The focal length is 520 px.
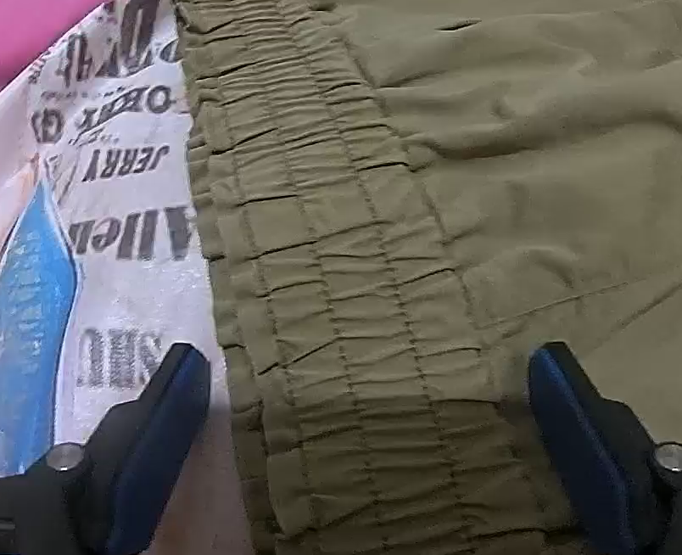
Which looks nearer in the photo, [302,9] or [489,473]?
[489,473]

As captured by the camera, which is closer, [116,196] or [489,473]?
[489,473]

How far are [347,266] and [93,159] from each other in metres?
0.105

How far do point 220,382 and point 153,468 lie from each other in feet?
0.115

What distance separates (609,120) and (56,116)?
0.632 feet

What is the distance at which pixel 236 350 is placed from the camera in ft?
0.371

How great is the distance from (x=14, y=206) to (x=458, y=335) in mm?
162

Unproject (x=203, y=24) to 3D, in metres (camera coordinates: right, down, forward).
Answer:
(-0.048, -0.085, 0.158)

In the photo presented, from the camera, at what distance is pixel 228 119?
13.8cm

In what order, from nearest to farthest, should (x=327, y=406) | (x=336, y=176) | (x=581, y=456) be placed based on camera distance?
1. (x=581, y=456)
2. (x=327, y=406)
3. (x=336, y=176)

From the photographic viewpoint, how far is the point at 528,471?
91 mm

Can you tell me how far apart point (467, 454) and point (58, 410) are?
0.326 ft

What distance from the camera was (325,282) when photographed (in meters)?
0.113

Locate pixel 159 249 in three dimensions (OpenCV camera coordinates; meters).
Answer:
(-0.049, -0.007, 0.135)

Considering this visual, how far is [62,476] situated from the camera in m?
0.071

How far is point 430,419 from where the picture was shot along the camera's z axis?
0.098m

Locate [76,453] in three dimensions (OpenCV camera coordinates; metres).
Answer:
(-0.044, 0.031, 0.076)

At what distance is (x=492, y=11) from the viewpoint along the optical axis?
16.6 centimetres

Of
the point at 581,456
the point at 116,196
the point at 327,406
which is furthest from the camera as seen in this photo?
the point at 116,196

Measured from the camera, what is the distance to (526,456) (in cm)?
9.2

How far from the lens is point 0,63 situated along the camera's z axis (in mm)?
197

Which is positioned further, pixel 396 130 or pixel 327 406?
pixel 396 130

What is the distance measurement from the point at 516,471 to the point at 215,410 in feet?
0.216
